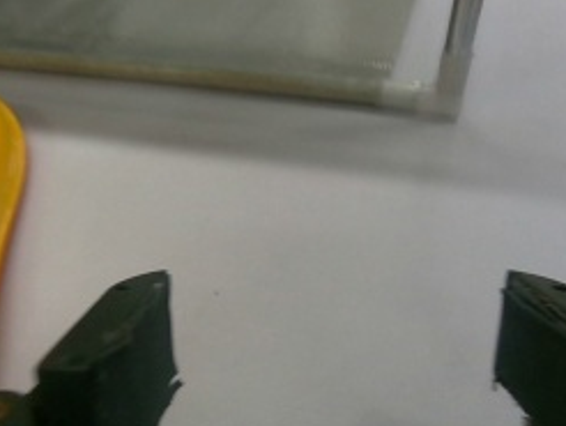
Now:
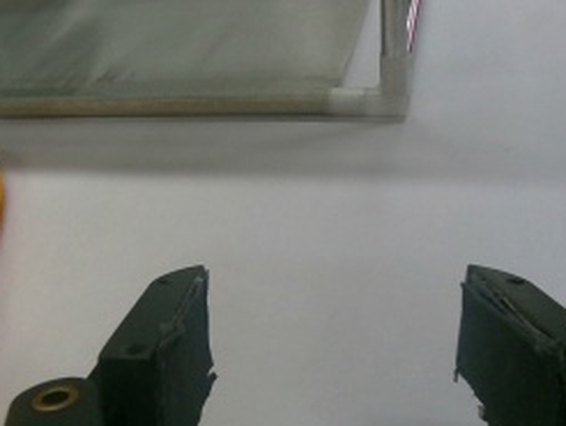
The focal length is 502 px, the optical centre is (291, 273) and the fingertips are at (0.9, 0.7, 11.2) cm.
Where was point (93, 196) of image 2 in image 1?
[124, 168]
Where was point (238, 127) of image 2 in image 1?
[280, 109]
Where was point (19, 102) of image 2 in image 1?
[44, 56]
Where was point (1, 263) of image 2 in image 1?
[26, 232]
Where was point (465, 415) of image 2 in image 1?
[501, 425]
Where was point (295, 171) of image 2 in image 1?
[340, 163]
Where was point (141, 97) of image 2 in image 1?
[178, 66]
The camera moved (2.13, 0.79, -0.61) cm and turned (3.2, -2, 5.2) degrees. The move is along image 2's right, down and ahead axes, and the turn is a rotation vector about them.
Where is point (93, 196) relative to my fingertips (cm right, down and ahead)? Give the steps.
In image 1: (124, 168)
Lens distortion: small
Corrected for the turn = (124, 168) rotated by (-3.2, 2, -5.2) degrees = (137, 212)
Parallax in x = 137 - 93 = 44 px
Pixels from centre = 137 - 291 = -154 px
Depth = (focal length * move right - pixels from centre * move ahead) / parallax = (502 * 2.13 - (-154) * (-0.61)) / 44 = (1069.26 - 93.94) / 44 = 975.32 / 44 = 22.2 cm
Right of the camera = (x - centre x) * depth / focal length = (93 - 291) * 22.2 / 502 = -8.8 cm
Down from the camera = (y - centre y) * depth / focal length = (196 - 273) * 22.2 / 502 = -3.4 cm
From the fingertips = (right, down, depth) - fingertips = (-8.8, -3.4, 22.2) - (0.9, 0.7, 11.2) = (-9.7, -4.1, 11.0) cm
Between the fingers? no
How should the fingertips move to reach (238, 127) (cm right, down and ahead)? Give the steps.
In image 1: (280, 109)
Lens distortion: small
Corrected for the turn = (280, 109) rotated by (-3.2, 2, -5.2) degrees = (284, 140)
Parallax in x = 284 - 238 = 46 px
Pixels from centre = 284 - 291 = -7 px
Depth = (focal length * move right - pixels from centre * move ahead) / parallax = (502 * 2.13 - (-7) * (-0.61)) / 46 = (1069.26 - 4.27) / 46 = 1064.99 / 46 = 23.2 cm
Right of the camera = (x - centre x) * depth / focal length = (238 - 291) * 23.2 / 502 = -2.4 cm
Down from the camera = (y - centre y) * depth / focal length = (127 - 273) * 23.2 / 502 = -6.7 cm
From the fingertips = (right, down, depth) - fingertips = (-2.4, -6.7, 23.2) - (0.9, 0.7, 11.2) = (-3.3, -7.4, 12.0) cm
Between the fingers? no
